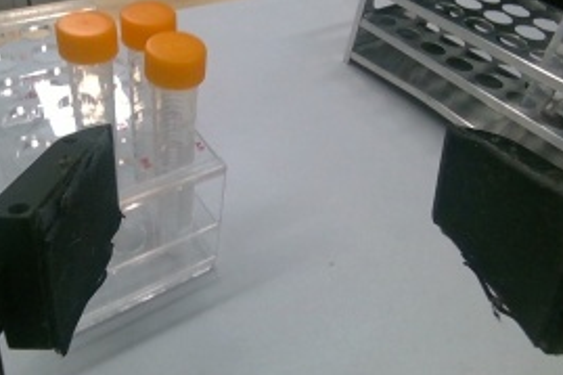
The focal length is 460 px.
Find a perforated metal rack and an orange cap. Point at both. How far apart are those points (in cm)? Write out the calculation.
Perforated metal rack: pixel (471, 26), depth ≈ 30.3 cm
Orange cap: pixel (84, 28), depth ≈ 15.5 cm
Difference across the image ≈ 21.6 cm
Depth difference = 30.3 - 15.5 = 14.8 cm
Straight-line distance = √(difference across the image² + depth difference²) = √(21.6² + 14.8²) = 26.2 cm
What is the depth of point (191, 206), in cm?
19.7
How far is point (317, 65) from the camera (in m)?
0.379
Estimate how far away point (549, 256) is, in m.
0.069
